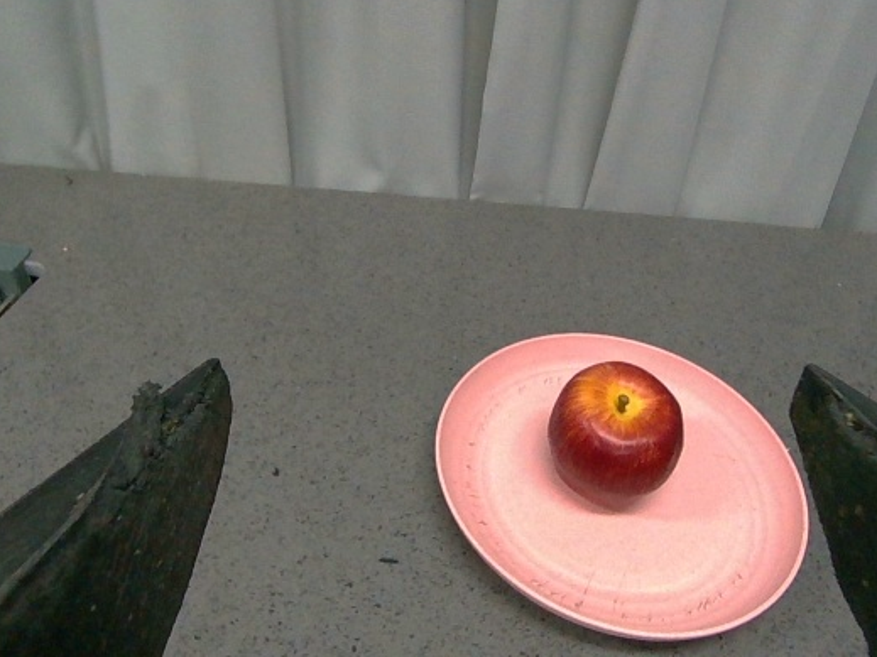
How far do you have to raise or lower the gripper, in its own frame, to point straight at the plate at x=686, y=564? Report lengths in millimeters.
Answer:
275 millimeters down
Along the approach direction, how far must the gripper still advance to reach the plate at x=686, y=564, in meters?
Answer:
~0.17 meters
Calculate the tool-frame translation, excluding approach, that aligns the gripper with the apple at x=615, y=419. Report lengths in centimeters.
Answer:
9 centimeters right / 20 centimeters down
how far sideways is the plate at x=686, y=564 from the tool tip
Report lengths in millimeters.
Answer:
129 millimeters right
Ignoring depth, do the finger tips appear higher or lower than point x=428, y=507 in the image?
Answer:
higher
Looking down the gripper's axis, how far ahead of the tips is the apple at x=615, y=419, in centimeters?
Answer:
~21 centimeters
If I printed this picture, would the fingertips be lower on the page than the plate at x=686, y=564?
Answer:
no
